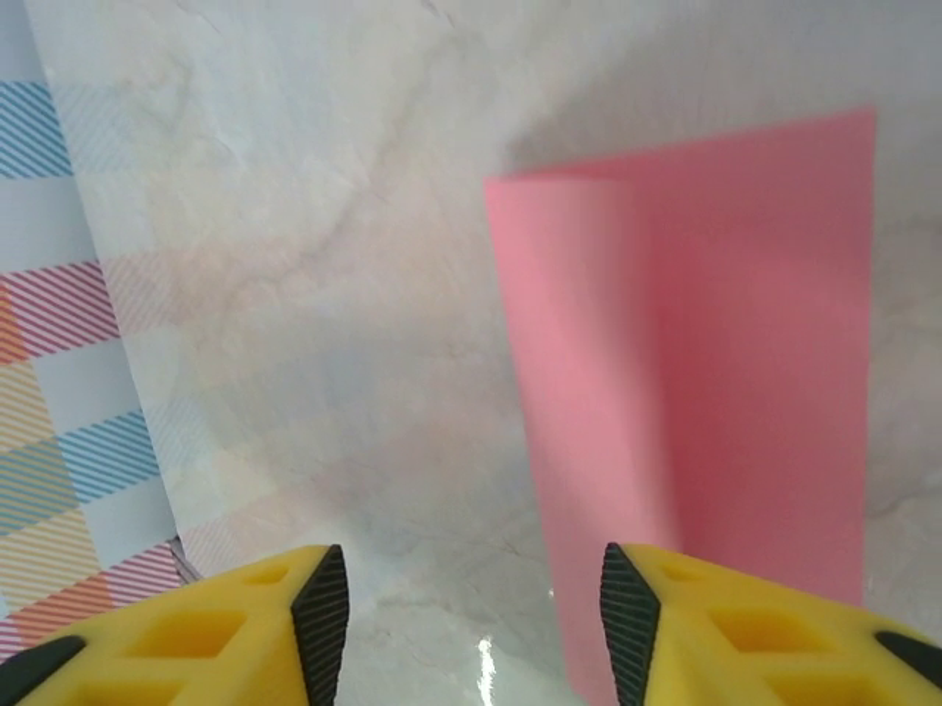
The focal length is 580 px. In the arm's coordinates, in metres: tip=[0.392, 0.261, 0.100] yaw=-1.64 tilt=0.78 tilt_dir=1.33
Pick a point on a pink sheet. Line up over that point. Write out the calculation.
Pink sheet: pixel (685, 283)
Going straight down, the gripper lands at: (702, 407)
Offset right in the image ≈ -0.008 m
Offset up in the image ≈ 0.033 m
Image right, in the arm's axes = (cos(yaw), sin(yaw)) = (cos(-1.64), sin(-1.64)) = (-0.069, -0.998)
Image up, in the arm's axes = (-sin(yaw), cos(yaw)) = (0.998, -0.069)
Move = offset right * image right + offset up * image up = -0.008 * (-0.069, -0.998) + 0.033 * (0.998, -0.069) = (0.033, 0.006) m
Goal = tip + move = (0.392, 0.261) + (0.033, 0.006) = (0.425, 0.267) m
Distance to move = sqrt(0.033^2 + 0.006^2) = 0.034 m
Lined up before the move (within 0.02 m)? 0.034 >= 0.02, so no
